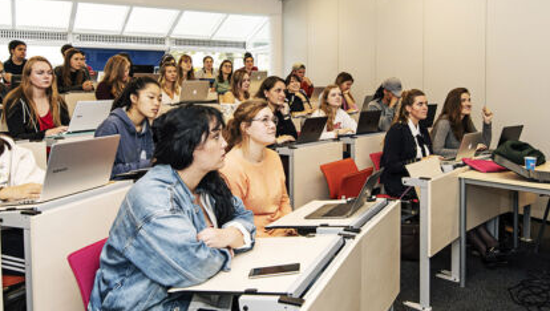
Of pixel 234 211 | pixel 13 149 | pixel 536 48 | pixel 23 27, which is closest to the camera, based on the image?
pixel 234 211

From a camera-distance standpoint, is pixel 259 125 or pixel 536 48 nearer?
pixel 259 125

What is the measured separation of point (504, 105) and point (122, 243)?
493 centimetres

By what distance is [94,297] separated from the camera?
4.90 ft

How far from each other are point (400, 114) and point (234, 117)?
1.81m

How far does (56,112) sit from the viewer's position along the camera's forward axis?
3832 mm

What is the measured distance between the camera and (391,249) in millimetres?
2188

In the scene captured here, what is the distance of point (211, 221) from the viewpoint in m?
1.83

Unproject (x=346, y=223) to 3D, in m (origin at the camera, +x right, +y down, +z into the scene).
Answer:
(0.28, 0.26, 1.87)

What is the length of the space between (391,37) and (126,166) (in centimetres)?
491

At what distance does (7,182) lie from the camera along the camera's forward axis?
2.37 m

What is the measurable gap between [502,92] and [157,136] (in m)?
4.68

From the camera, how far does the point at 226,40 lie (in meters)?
11.6

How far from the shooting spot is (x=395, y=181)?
3625mm

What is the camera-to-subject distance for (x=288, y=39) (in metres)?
9.30

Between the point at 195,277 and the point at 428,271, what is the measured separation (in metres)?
1.91

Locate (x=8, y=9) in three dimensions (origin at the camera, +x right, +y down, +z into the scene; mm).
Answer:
(-5141, -2813, 9164)

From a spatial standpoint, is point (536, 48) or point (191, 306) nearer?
point (191, 306)

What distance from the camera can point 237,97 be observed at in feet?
19.3

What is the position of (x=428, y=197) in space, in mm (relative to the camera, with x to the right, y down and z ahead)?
(893, 241, 2789)

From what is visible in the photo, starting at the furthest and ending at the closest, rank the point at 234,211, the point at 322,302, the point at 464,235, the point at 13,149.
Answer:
the point at 464,235, the point at 13,149, the point at 234,211, the point at 322,302

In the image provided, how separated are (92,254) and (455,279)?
2581 millimetres
